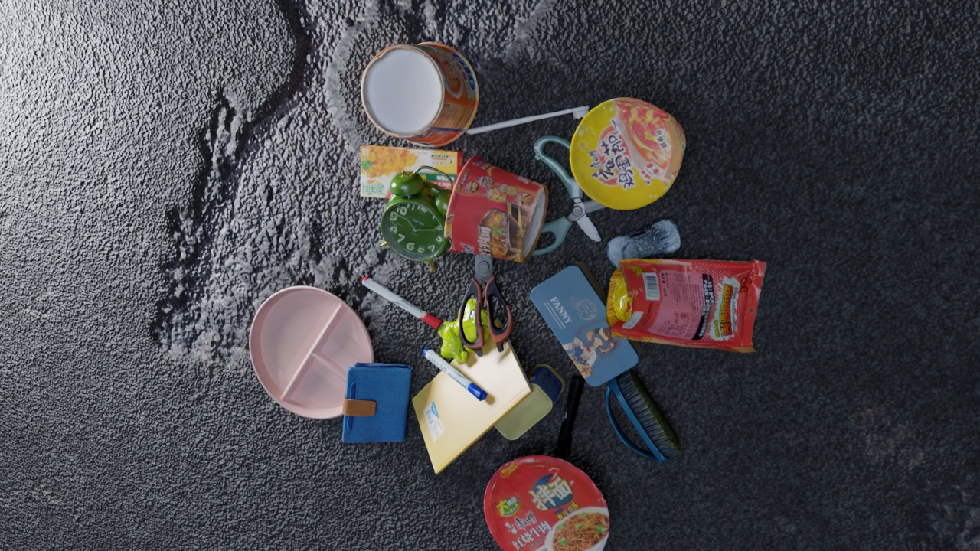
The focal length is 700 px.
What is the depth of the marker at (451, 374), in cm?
106.4
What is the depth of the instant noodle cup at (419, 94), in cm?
98.0
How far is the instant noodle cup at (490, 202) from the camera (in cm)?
95.9
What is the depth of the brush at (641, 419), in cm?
101.6
